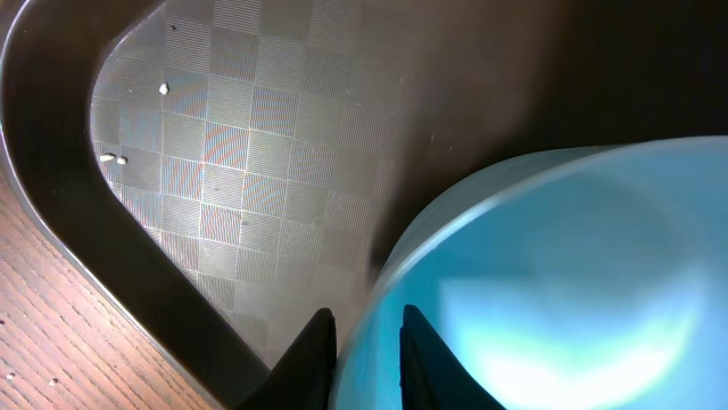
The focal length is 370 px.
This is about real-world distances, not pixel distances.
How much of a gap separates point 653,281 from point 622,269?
0.010 metres

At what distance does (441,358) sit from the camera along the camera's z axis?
6.6cm

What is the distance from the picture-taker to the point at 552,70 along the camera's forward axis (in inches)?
3.68

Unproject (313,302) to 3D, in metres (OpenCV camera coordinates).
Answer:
(-0.015, 0.032, 0.120)

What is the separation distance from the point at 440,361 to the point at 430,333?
1.2 centimetres

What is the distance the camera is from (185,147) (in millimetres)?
104

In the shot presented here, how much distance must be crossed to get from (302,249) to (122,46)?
7.3 cm

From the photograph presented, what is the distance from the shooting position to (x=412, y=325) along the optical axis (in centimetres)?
8.0

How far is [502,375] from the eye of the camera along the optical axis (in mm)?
123

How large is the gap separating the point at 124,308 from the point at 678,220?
0.513 feet

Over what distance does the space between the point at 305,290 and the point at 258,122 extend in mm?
54

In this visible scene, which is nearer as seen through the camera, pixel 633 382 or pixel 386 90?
pixel 386 90

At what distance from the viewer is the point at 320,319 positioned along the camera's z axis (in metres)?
0.084

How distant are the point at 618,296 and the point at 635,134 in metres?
0.049

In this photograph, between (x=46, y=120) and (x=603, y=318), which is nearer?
(x=46, y=120)

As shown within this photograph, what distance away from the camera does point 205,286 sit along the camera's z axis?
4.69 inches

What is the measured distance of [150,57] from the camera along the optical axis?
0.096 meters

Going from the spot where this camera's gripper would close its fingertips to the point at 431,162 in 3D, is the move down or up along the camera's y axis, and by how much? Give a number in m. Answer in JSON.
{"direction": "up", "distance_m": 0.046}

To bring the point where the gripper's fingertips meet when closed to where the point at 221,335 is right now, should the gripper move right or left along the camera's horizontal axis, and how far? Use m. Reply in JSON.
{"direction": "left", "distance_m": 0.046}

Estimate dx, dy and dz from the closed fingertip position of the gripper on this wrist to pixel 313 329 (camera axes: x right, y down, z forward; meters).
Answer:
(-0.010, -0.008, -0.016)

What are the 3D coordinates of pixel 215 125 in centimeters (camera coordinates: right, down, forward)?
(-4.0, -2.1, 10.1)

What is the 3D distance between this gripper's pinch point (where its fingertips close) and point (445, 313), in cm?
3.4

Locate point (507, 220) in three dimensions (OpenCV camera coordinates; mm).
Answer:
(42, 5, 105)

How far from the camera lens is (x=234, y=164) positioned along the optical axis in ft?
0.344
